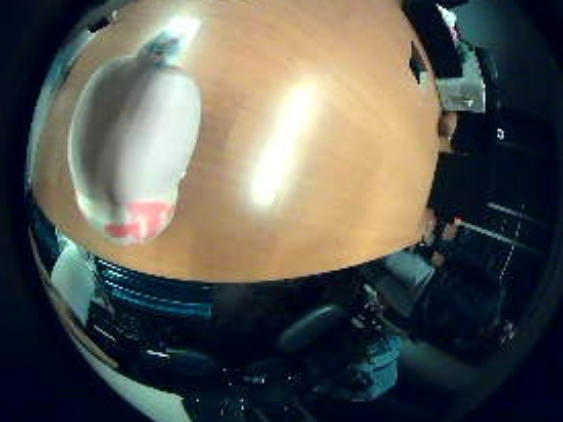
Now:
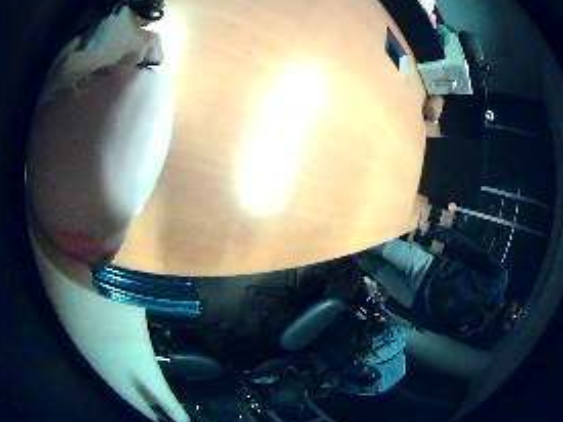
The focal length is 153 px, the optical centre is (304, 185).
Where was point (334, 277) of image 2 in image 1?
[334, 282]
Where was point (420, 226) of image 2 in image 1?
[425, 239]
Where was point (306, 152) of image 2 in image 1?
[331, 163]
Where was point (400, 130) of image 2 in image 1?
[415, 144]
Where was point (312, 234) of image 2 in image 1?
[328, 242]
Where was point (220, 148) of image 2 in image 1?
[251, 154]
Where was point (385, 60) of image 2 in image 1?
[408, 74]
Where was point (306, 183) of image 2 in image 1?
[328, 193]
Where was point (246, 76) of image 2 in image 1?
[282, 83]
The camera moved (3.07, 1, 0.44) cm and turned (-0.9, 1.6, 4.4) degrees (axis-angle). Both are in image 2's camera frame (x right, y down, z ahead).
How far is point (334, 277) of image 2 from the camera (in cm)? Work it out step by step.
In image 1: (334, 282)
Lens distortion: too large to triangulate
Estimated depth ≈ 164.7 cm
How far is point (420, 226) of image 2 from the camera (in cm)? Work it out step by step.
In image 1: (425, 239)
Lens distortion: too large to triangulate
Estimated depth ≈ 75.4 cm
